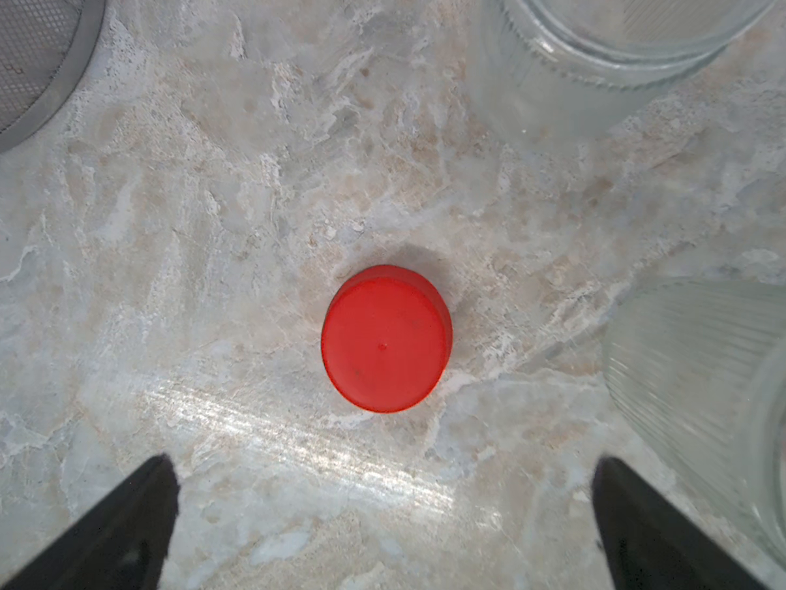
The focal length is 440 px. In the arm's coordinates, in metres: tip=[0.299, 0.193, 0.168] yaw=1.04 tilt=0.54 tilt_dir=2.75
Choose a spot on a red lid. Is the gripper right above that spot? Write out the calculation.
Red lid: at (387, 339)
Where the gripper would land: (414, 358)
Offset right in the picture ≈ -0.014 m
Offset up in the picture ≈ 0.008 m
Picture right, in the arm's axes = (cos(yaw), sin(yaw)) = (cos(1.04), sin(1.04)) = (0.506, 0.862)
Picture up, in the arm's axes = (-sin(yaw), cos(yaw)) = (-0.862, 0.506)
Move = offset right · picture right + offset up · picture up = -0.014 · (0.506, 0.862) + 0.008 · (-0.862, 0.506) = (-0.014, -0.008) m
New position = tip + move = (0.299, 0.193) + (-0.014, -0.008) = (0.285, 0.185) m
Distance to move = √((-0.014)² + (-0.008)²) = 0.016 m
Lined up (within 0.02 m)? 0.016 < 0.02, so yes
